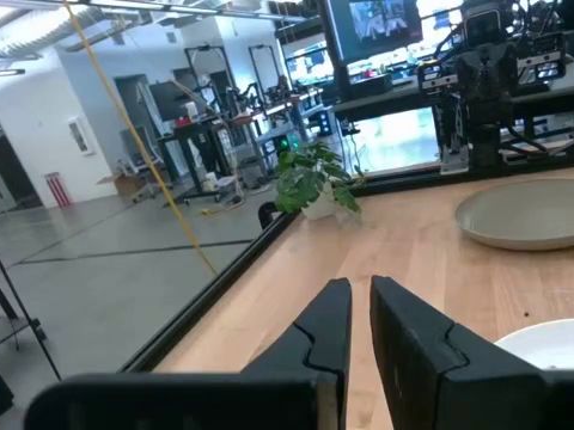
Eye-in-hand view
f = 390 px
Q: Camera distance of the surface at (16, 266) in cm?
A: The camera is 399 centimetres from the surface at (16, 266).
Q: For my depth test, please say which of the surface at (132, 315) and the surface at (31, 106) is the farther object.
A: I think the surface at (31, 106).
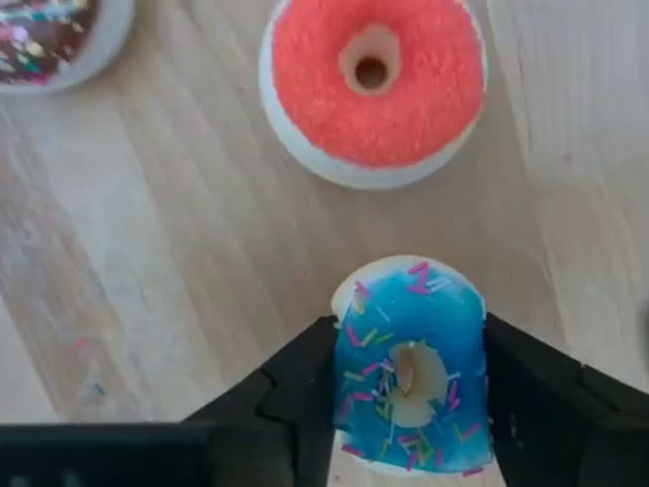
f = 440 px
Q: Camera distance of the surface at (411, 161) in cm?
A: The camera is 9 centimetres from the surface at (411, 161).
